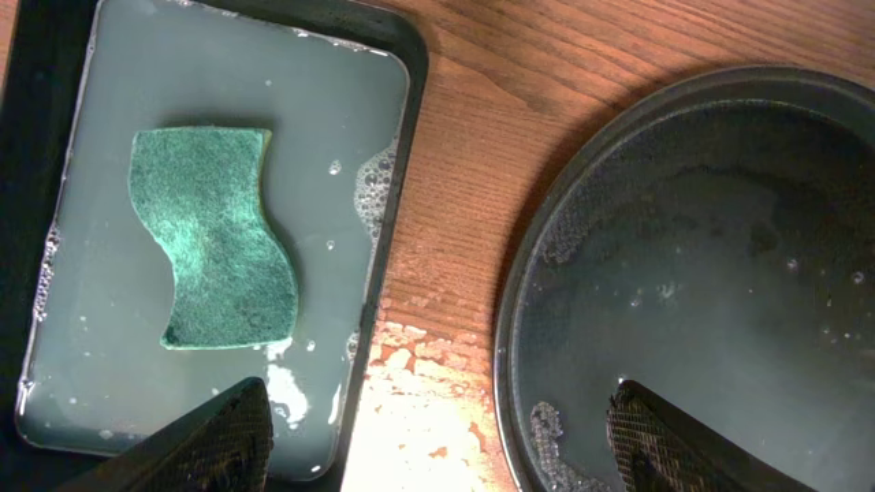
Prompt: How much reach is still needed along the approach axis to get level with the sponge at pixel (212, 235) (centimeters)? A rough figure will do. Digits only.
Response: 13

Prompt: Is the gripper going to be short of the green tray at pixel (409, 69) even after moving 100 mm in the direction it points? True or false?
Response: True

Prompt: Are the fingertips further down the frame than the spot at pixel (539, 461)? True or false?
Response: False

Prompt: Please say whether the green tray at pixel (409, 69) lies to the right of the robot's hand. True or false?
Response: False

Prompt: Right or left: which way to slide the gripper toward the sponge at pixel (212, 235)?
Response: left

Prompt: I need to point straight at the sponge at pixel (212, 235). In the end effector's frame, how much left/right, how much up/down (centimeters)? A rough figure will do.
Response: left 11 / down 2

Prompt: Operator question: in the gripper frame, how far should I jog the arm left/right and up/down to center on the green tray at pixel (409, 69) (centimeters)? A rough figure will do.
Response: left 2 / up 5

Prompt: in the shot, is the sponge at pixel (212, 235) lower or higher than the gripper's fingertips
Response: Higher

